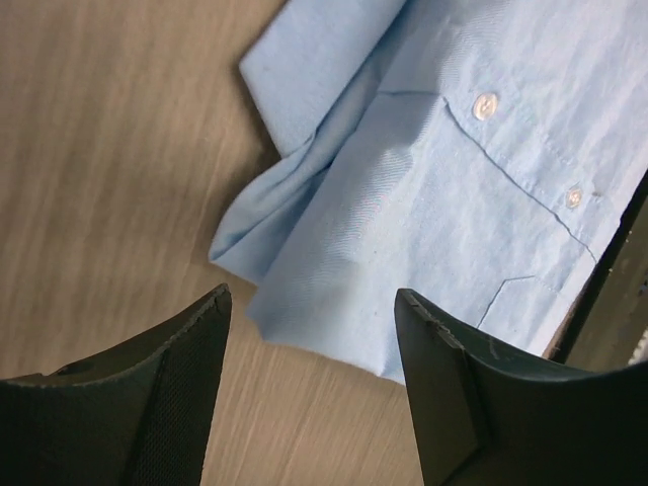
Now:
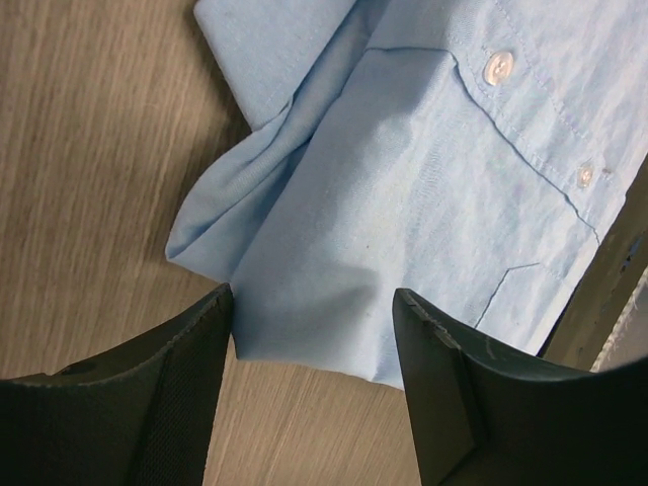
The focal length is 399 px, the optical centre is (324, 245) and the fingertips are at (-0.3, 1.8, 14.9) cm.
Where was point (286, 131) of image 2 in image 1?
[309, 158]
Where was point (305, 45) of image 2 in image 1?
[325, 90]
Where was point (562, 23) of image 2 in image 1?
[542, 69]
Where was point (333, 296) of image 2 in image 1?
[345, 294]
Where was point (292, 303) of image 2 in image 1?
[310, 297]
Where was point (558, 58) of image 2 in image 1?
[540, 97]
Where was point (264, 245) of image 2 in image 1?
[289, 250]
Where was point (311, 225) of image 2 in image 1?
[328, 231]
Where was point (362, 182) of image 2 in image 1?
[371, 198]
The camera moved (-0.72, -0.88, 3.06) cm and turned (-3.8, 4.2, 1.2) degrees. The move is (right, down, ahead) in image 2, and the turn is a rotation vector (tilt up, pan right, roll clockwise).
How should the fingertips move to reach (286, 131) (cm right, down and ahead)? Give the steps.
In image 1: (309, 158)
Lens distortion: small
Corrected for the turn = (309, 158) rotated by (3.8, -4.2, -1.2) degrees = (277, 130)
Disparity in x = 277 − 286 = -9 px, too small to triangulate
Depth by eye ≈ 15.0 cm
Right of the camera = (x − centre x) × depth ÷ focal length = (286 − 324) × 15.0 ÷ 399 = -1.4 cm
Down from the camera = (y − centre y) × depth ÷ focal length = (131 − 245) × 15.0 ÷ 399 = -4.3 cm
From the fingertips = (right, down, depth) − fingertips = (-1.4, -4.3, 15.0) − (-0.3, 1.8, 14.9) = (-1.1, -6.1, 0.1) cm
Between the fingers? no
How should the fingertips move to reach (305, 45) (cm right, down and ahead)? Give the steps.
In image 1: (325, 90)
Lens distortion: small, but the shift is too small to rely on once the turn is undone
Depth by eye ≈ 14.4 cm
Right of the camera = (x − centre x) × depth ÷ focal length = (305 − 324) × 14.4 ÷ 399 = -0.7 cm
Down from the camera = (y − centre y) × depth ÷ focal length = (45 − 245) × 14.4 ÷ 399 = -7.2 cm
From the fingertips = (right, down, depth) − fingertips = (-0.7, -7.2, 14.4) − (-0.3, 1.8, 14.9) = (-0.4, -9.0, -0.5) cm
Between the fingers? no
